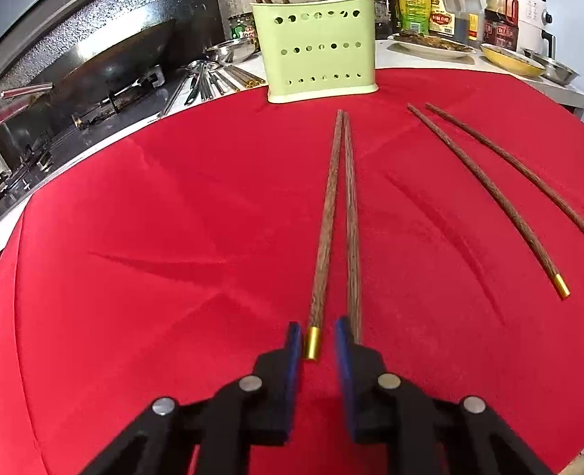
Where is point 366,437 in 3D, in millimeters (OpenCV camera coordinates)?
(19, 54, 59)

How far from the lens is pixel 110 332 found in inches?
5.81

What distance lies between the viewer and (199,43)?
62.7 cm

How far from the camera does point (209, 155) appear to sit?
0.261 m

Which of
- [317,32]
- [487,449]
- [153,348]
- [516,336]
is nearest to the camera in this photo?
[487,449]

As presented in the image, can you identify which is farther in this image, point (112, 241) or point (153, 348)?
point (112, 241)

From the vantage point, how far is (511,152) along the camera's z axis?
0.205 metres

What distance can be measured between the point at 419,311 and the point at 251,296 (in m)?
0.089

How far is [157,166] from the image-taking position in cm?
27.0

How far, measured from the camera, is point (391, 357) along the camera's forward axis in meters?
0.115

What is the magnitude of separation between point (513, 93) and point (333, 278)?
47.4 centimetres

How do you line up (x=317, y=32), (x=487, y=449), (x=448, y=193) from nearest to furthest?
(x=487, y=449) → (x=448, y=193) → (x=317, y=32)

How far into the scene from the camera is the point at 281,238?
0.569 ft

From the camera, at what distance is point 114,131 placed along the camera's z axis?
1.310 feet

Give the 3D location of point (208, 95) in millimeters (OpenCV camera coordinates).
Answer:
(-141, -238, 411)

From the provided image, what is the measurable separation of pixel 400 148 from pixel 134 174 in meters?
0.273

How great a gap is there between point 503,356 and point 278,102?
0.340 metres

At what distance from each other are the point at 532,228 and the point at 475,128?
0.146m

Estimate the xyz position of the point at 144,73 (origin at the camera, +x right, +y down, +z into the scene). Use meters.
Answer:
(-0.333, -0.369, 0.483)

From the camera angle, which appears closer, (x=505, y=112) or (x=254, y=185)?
(x=254, y=185)

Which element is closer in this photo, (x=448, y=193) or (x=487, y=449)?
(x=487, y=449)

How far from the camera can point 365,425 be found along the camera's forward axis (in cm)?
6.0

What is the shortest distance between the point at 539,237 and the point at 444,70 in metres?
0.392
